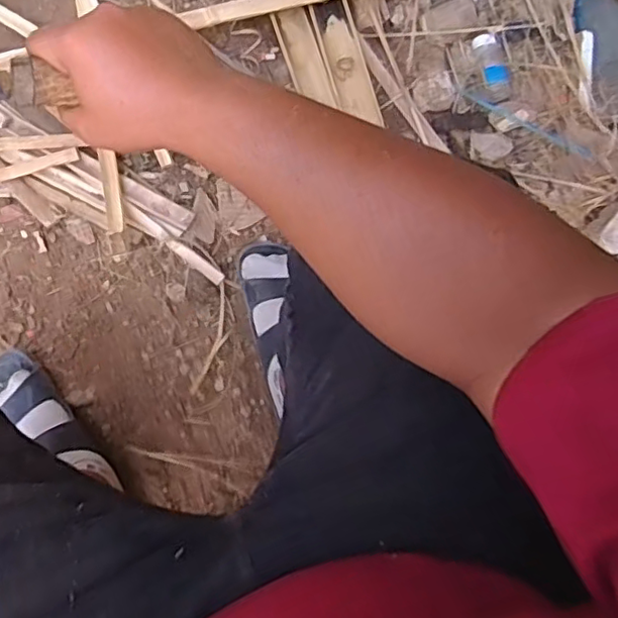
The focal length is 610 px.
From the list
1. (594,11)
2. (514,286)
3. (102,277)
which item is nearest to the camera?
(514,286)

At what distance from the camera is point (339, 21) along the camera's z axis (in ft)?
2.818

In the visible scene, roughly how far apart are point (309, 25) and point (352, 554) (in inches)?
28.27

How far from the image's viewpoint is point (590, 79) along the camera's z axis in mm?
882

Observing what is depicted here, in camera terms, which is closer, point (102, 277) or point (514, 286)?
point (514, 286)

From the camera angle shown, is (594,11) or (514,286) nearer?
(514,286)

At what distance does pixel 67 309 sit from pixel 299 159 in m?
0.578

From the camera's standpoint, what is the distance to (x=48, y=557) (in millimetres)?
392

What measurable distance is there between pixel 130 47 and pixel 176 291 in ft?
1.625

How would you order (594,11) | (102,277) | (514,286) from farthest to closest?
(594,11) → (102,277) → (514,286)

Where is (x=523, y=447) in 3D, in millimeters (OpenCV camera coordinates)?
(94, 57, 321)

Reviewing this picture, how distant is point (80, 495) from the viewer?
0.429 meters

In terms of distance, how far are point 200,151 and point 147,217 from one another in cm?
47.3

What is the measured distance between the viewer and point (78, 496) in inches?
16.80

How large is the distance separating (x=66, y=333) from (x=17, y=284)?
3.99 inches

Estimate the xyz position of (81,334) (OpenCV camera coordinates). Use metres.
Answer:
(-0.304, 0.027, 0.785)

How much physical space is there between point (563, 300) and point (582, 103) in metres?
0.709

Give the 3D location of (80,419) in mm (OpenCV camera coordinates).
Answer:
(-291, 129, 765)

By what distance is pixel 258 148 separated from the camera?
1.024 ft

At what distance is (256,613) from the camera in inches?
15.40

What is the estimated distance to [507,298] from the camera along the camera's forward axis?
11.93 inches

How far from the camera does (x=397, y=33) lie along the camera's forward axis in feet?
2.957
